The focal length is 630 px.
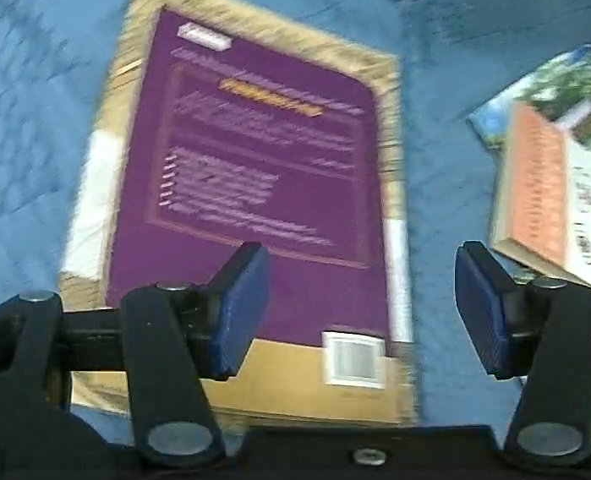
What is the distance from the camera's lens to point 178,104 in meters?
0.341

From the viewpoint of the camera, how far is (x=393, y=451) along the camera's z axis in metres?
0.067

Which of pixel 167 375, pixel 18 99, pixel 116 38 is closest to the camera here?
pixel 167 375

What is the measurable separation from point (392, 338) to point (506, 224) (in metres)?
0.142

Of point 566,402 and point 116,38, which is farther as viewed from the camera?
point 116,38

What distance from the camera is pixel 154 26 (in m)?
0.349

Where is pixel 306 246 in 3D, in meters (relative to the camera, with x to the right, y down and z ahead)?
(0.006, 0.003, 0.348)

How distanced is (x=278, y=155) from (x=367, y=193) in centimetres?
5.9

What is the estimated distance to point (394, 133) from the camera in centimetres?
42.4

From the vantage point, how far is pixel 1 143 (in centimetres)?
30.2

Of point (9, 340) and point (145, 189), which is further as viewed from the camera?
point (145, 189)

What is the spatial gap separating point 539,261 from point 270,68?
23.5 cm

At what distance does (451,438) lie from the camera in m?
0.068

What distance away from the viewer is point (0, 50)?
31.6 cm

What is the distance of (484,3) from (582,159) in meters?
0.168

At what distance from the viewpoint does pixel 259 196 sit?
0.345 m

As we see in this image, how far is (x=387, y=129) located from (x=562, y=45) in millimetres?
219

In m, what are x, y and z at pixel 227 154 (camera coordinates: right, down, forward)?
(-0.037, -0.046, 0.345)

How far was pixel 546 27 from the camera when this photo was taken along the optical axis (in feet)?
1.609

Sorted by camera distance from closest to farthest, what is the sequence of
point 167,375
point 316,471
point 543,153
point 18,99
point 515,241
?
point 316,471 → point 167,375 → point 18,99 → point 515,241 → point 543,153

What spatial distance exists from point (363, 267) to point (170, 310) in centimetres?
26.4

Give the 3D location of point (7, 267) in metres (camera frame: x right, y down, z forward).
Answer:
(-0.136, 0.018, 0.281)

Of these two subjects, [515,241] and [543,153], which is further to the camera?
[543,153]
